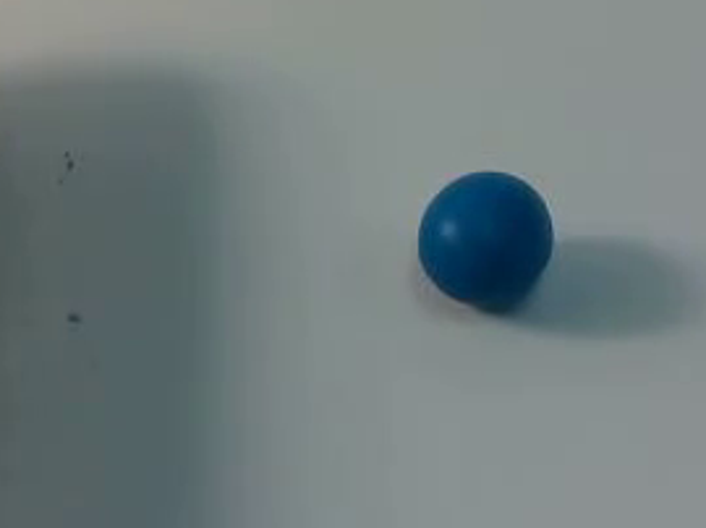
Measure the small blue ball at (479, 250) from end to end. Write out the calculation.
Real size ~ 4.2 cm
Edges: (460, 300), (511, 174)
Apparent size = sqrt((511 - 460)**2 + (300 - 174)**2) = 136 px
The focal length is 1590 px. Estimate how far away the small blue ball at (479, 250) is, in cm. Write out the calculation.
Distance from the camera = focal length * real size / apparent size = 1590 * 4.2 / 136 = 49.1 cm
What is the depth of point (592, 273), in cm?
51.0
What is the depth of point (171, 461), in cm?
47.7
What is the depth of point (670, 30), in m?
0.58
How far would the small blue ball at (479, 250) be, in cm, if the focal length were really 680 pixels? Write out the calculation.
Distance from the camera = focal length * real size / apparent size = 680 * 4.2 / 136 = 21.0 cm
